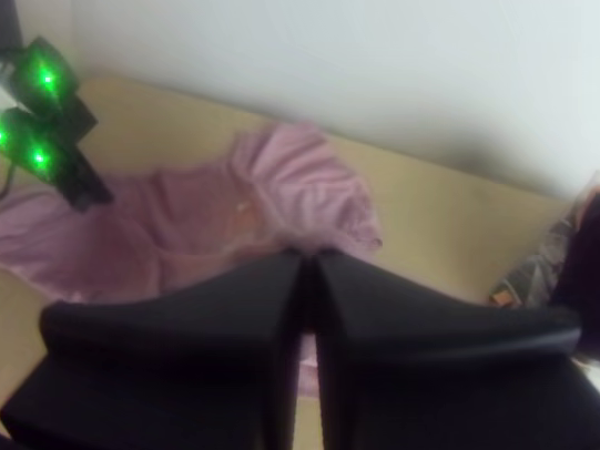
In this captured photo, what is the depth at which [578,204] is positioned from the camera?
0.38 meters

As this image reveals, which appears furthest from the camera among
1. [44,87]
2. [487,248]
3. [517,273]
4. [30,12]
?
[30,12]

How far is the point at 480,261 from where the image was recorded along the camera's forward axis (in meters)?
0.44

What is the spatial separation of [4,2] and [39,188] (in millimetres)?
1341

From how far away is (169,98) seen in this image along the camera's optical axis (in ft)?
2.38

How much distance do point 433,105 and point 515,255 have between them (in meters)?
0.33

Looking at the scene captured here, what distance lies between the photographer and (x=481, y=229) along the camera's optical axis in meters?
0.47

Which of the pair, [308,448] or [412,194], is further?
[412,194]

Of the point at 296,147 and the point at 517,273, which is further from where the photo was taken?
the point at 296,147

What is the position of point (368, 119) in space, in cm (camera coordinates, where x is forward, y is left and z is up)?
(71.7, -13.5, 20.5)

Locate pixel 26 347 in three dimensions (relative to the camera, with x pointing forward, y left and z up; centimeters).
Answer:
(33.4, 30.6, -15.6)

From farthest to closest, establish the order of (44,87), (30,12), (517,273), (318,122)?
(30,12) → (318,122) → (517,273) → (44,87)

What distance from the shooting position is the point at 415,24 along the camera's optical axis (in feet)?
1.81

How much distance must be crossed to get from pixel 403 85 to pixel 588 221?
42.5 centimetres

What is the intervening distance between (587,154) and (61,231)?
2.833ft

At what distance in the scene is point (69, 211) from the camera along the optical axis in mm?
480

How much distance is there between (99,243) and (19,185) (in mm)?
249

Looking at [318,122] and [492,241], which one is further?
[318,122]

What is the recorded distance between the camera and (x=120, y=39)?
0.90 m

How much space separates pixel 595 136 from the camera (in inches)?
20.20

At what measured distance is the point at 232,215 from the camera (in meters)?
0.48

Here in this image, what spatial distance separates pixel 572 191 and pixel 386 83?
42.8 centimetres

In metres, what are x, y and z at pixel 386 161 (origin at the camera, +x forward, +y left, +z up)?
(0.578, -0.135, 0.098)
